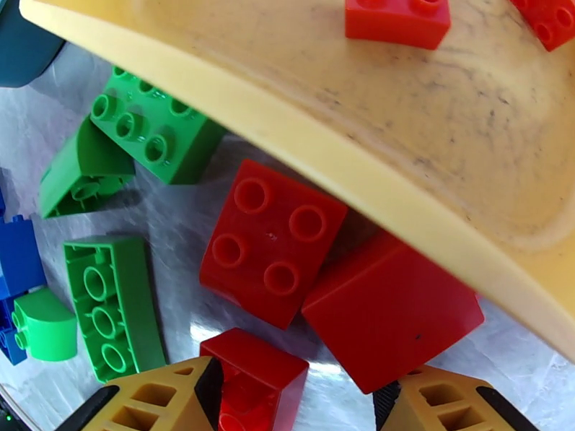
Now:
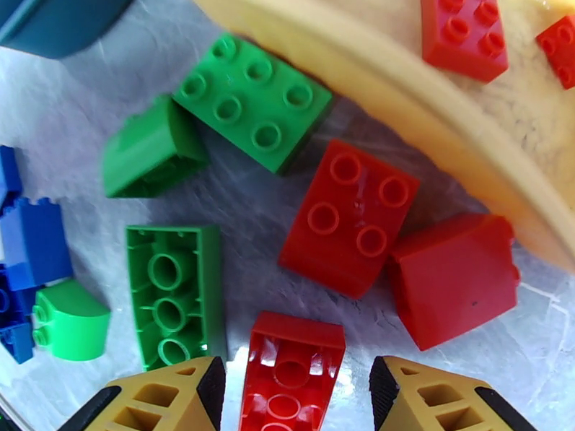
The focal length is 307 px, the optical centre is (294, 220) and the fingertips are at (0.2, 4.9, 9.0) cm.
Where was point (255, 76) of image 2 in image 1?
[146, 89]
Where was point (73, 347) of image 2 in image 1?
[49, 349]
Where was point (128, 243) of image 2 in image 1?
[66, 258]
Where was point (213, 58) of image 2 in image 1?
[116, 77]
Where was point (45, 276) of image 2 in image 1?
[19, 287]
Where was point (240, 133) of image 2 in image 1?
[136, 147]
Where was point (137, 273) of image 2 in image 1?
[76, 285]
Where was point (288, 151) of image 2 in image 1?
[178, 163]
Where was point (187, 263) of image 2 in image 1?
[109, 276]
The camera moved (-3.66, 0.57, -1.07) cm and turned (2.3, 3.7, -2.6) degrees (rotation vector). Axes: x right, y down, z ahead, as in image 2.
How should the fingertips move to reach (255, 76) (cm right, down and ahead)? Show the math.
Match in image 1: (146, 89)
Lens distortion: too large to triangulate
Estimated depth ≈ 9.2 cm
Right of the camera ≈ -1.3 cm
Down from the camera ≈ -4.7 cm
Offset = (right, down, depth) - fingertips = (-1.3, -4.7, 9.2) - (0.2, 4.9, 9.0) = (-1.5, -9.6, 0.2) cm
Would closing now pinch that exact spot? no
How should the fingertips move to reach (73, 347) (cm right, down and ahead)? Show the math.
Match in image 1: (49, 349)
Lens distortion: too large to triangulate
Estimated depth ≈ 10.8 cm
Right of the camera ≈ -11.0 cm
Down from the camera ≈ 6.3 cm
Offset = (right, down, depth) - fingertips = (-11.0, 6.3, 10.8) - (0.2, 4.9, 9.0) = (-11.2, 1.4, 1.8) cm
Would closing now pinch that exact spot? no
